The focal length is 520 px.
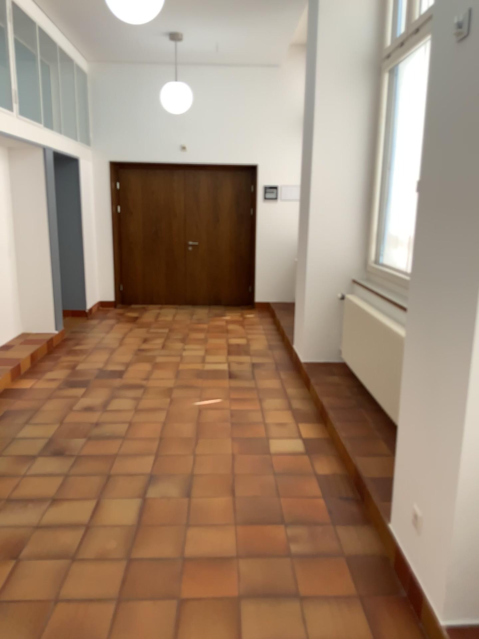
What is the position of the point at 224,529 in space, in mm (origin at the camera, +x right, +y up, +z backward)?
(-70, -1078, -2592)

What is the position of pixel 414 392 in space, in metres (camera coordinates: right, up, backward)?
(0.70, -0.32, -2.07)

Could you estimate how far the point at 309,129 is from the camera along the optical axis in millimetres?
4672

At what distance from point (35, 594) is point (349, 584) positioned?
1.31 metres

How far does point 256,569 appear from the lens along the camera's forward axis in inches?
91.0

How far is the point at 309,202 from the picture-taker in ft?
15.8

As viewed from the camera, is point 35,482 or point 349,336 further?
point 349,336

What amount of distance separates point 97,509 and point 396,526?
1.50m

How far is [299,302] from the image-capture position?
195 inches

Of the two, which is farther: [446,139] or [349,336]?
[349,336]

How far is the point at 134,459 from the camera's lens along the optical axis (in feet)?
10.8

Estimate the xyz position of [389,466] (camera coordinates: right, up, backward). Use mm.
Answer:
(879, -899, -3037)

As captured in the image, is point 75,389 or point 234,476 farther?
point 75,389

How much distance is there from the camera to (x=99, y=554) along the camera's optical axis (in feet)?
7.83

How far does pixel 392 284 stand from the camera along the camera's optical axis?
431 centimetres

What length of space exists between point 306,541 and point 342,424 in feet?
4.04

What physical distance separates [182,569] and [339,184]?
3.59m

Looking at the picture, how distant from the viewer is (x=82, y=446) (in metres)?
3.43

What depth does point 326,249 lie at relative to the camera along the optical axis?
16.0ft

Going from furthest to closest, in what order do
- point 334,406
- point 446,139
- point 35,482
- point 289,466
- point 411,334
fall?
1. point 334,406
2. point 289,466
3. point 35,482
4. point 411,334
5. point 446,139

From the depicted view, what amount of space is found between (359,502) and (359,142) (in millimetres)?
3223

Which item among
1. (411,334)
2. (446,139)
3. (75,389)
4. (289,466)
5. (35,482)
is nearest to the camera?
(446,139)

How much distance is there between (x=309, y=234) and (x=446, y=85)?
3.02m
